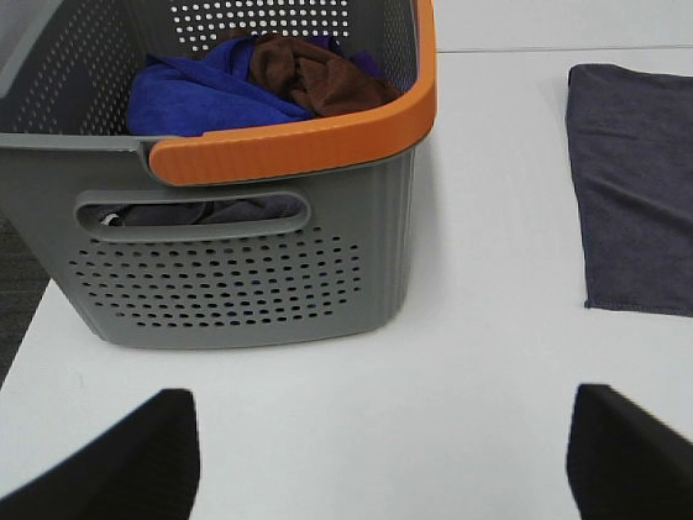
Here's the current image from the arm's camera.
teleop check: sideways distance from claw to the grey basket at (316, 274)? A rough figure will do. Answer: Left by 4 centimetres
